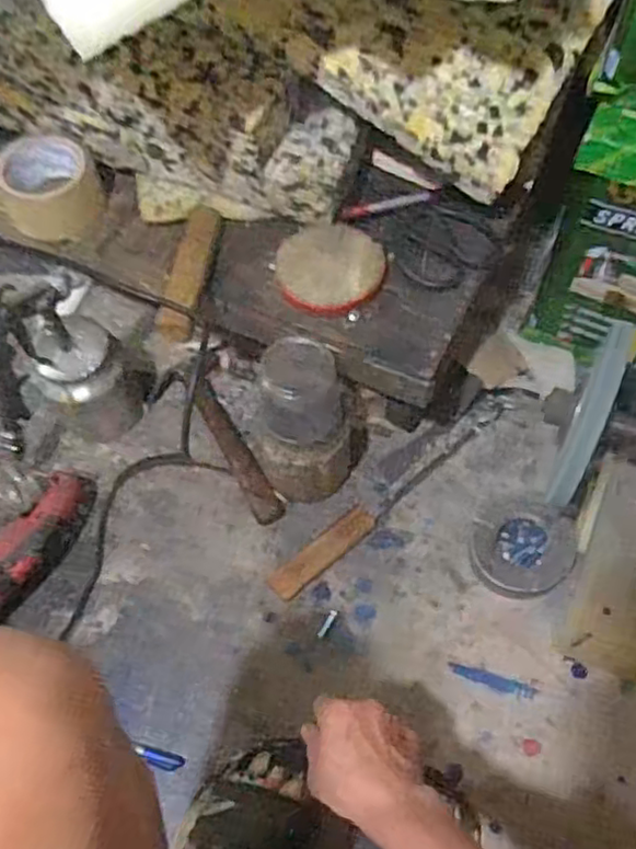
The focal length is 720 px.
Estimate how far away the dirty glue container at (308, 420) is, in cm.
74.0
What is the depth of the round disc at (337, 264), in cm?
69.7
